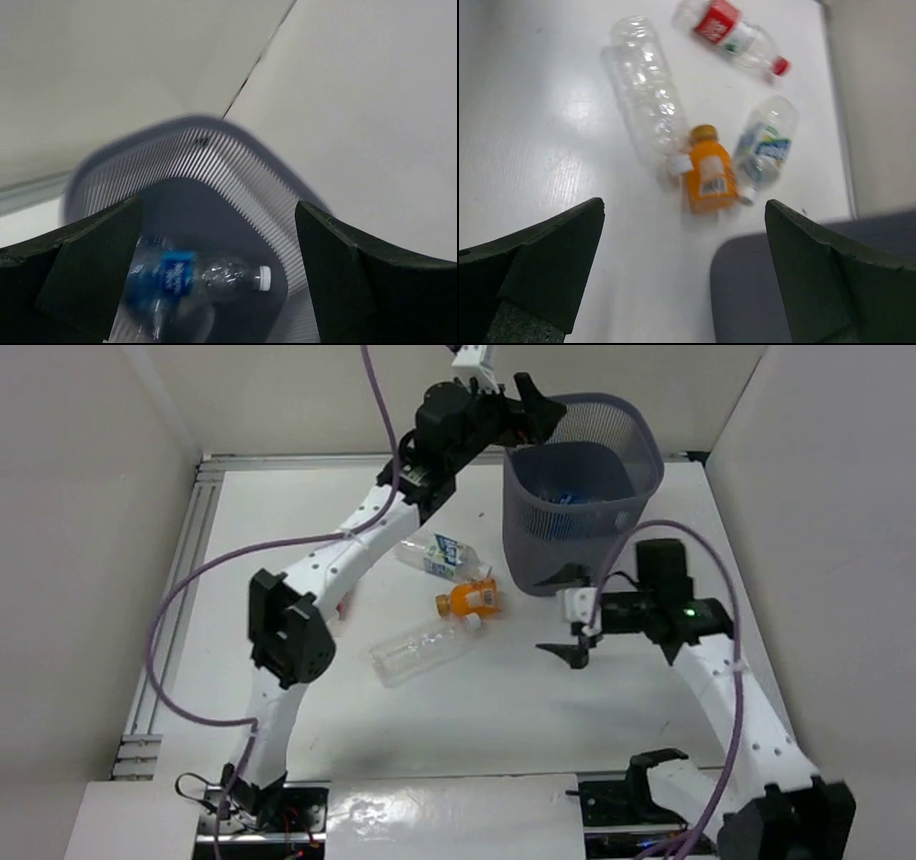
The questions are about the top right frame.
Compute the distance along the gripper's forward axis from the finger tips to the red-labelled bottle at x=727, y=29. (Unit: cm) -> It's 38.9 centimeters.
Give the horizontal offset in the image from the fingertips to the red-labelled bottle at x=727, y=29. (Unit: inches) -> Maybe 2.3 inches right.
